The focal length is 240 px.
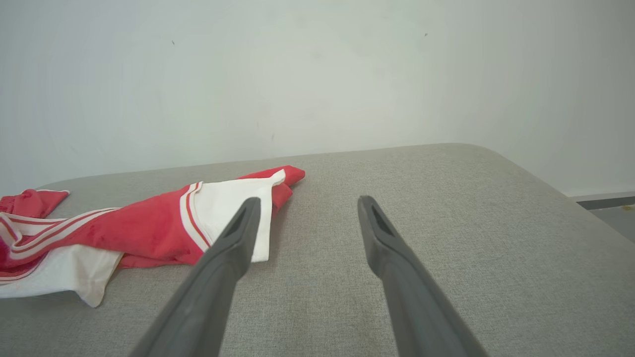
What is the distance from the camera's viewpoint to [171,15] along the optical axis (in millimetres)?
514

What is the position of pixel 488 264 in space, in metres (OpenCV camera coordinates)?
(0.164, 0.067, 0.231)

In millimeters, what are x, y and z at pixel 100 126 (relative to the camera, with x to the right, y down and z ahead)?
(-597, -187, 639)

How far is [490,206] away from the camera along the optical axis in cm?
30.4

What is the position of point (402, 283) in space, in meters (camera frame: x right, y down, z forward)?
(0.024, 0.026, 0.071)

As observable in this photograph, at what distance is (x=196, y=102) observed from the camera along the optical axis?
1.989 ft

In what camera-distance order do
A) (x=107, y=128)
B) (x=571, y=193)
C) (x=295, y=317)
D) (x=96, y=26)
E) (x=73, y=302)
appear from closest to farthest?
(x=295, y=317) → (x=73, y=302) → (x=96, y=26) → (x=107, y=128) → (x=571, y=193)

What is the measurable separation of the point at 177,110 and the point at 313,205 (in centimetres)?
51.4

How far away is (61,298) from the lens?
0.24 m

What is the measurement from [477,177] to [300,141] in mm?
426

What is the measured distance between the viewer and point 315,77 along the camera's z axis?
57.3 centimetres

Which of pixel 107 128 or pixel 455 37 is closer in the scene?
pixel 455 37

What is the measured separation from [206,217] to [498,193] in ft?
1.22

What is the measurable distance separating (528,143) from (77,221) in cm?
93.4

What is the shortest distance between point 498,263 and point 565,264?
0.210 feet

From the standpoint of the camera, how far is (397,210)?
30.7 centimetres

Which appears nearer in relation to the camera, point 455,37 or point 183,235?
point 183,235

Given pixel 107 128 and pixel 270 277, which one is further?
pixel 107 128

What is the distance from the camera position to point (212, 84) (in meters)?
0.58

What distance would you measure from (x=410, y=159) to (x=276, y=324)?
0.35 m

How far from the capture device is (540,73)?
1.833 ft

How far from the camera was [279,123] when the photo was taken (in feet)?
2.07

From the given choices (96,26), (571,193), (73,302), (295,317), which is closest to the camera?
(295,317)
